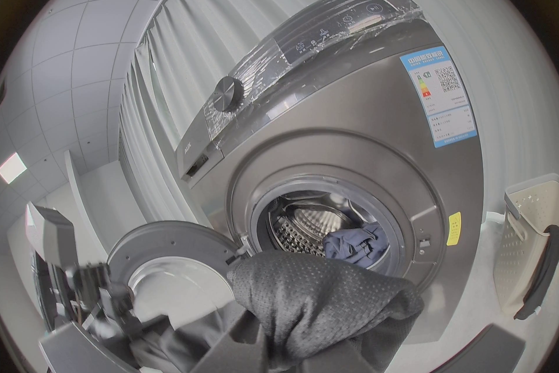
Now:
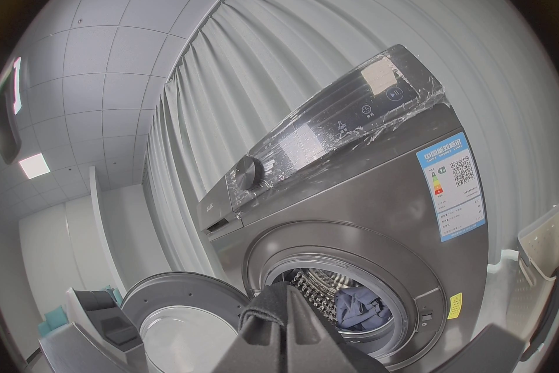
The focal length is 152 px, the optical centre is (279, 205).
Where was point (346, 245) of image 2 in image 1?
[335, 157]
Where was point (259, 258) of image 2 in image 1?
[242, 194]
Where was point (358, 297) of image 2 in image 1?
[347, 239]
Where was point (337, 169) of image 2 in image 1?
[321, 73]
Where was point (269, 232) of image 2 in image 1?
[252, 158]
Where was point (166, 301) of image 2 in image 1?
[149, 254]
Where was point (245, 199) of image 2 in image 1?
[224, 124]
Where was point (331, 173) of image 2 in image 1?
[315, 77]
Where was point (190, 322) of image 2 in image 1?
[176, 275]
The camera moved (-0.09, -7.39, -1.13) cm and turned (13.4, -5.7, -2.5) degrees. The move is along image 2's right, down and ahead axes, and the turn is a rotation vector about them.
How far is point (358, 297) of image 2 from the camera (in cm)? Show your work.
In image 1: (347, 239)
Lens distortion: too large to triangulate
Depth ~ 39.5 cm
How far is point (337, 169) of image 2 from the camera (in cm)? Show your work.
In image 1: (321, 73)
Lens distortion: too large to triangulate
Depth ~ 18.0 cm
